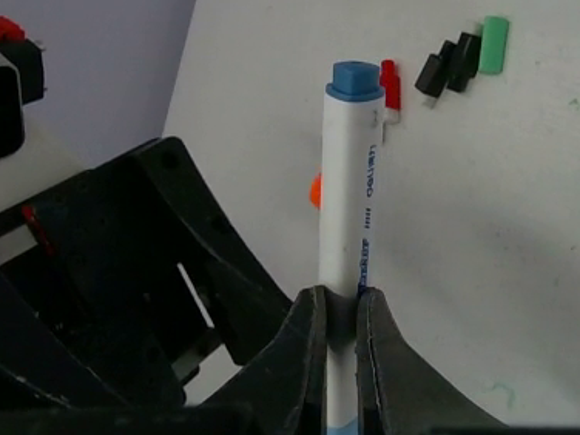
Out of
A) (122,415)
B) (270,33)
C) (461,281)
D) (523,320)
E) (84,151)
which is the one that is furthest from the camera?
(84,151)

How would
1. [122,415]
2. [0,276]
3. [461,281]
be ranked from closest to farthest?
[122,415] → [0,276] → [461,281]

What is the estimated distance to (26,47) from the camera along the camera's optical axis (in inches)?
8.37

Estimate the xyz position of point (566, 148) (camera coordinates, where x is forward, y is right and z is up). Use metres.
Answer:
(0.280, 0.133, 0.033)

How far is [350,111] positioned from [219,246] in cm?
11.9

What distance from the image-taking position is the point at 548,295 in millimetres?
283

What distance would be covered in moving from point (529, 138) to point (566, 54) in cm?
4.5

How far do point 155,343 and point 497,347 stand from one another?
0.170 metres

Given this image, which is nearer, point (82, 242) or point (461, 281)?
point (82, 242)

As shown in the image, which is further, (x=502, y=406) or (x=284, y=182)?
(x=284, y=182)

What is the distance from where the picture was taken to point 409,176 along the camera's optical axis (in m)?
0.370

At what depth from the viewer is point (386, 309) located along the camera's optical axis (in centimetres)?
11.9

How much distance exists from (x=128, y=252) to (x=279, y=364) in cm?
15.6

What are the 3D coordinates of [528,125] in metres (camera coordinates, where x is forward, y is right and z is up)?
(0.299, 0.122, 0.047)

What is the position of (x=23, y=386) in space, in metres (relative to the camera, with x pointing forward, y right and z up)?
(0.186, -0.076, -0.049)

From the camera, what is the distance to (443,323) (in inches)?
13.31

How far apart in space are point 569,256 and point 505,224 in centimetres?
4.1

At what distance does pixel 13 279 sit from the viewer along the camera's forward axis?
0.220 meters

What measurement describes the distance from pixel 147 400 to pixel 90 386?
5.2 centimetres

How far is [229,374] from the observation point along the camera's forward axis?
1.765 feet

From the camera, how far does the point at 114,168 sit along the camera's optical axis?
238 mm

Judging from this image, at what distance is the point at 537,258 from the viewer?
0.949ft

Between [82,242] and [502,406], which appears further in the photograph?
[502,406]
